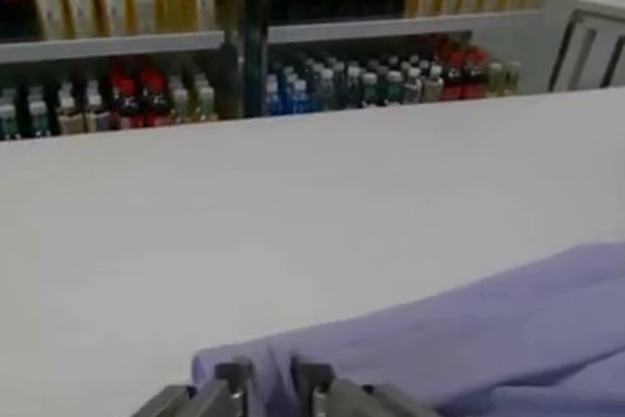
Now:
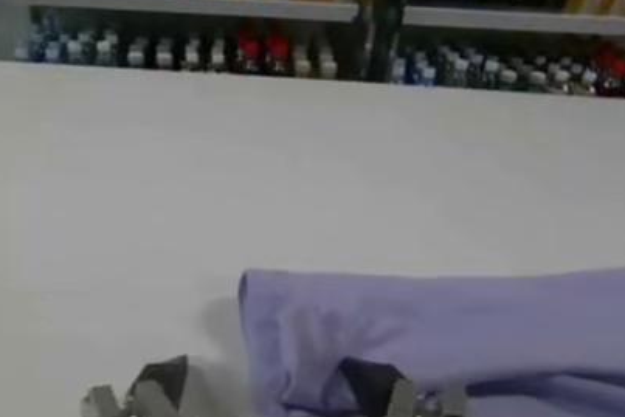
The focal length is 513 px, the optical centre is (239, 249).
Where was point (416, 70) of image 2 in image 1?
[288, 84]
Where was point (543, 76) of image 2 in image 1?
[398, 75]
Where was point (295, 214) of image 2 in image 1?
[225, 272]
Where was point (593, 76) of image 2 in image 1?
[438, 69]
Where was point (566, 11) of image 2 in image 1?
[405, 16]
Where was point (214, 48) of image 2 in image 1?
[89, 90]
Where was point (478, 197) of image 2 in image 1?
[385, 219]
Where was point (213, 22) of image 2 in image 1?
[82, 62]
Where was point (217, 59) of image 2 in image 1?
[94, 101]
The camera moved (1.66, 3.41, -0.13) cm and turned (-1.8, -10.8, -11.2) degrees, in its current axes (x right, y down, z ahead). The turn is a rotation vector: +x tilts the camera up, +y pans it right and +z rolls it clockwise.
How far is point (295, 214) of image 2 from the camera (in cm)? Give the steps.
In image 1: (225, 272)
Lens distortion: small
Corrected for the turn = (225, 272) rotated by (1.8, 10.8, 11.2) degrees = (319, 262)
Shift in y = 262 - 214 = 48 px
Pixels from centre = 262 - 249 = 13 px
Depth = (focal length · move down - pixels from centre · move ahead) / shift = (513 · 3.41 - 13 · (-0.13)) / 48 = (1749.33 - (-1.69)) / 48 = 1751.02 / 48 = 36.5 cm
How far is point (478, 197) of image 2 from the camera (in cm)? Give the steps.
In image 1: (385, 219)
Lens distortion: small
Corrected for the turn = (385, 219) rotated by (1.8, 10.8, 11.2) degrees = (502, 241)
Shift in y = 241 - 197 = 44 px
Pixels from centre = 241 - 249 = -8 px
Depth = (focal length · move down - pixels from centre · move ahead) / shift = (513 · 3.41 - (-8) · (-0.13)) / 44 = (1749.33 - 1.04) / 44 = 1748.29 / 44 = 39.7 cm
